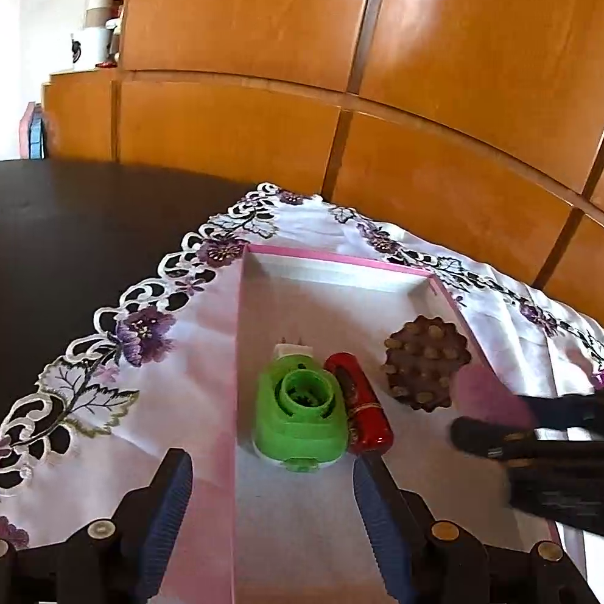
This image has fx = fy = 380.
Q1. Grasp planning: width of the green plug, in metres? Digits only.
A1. 0.049

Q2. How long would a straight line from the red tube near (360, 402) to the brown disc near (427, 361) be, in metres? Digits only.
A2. 0.056

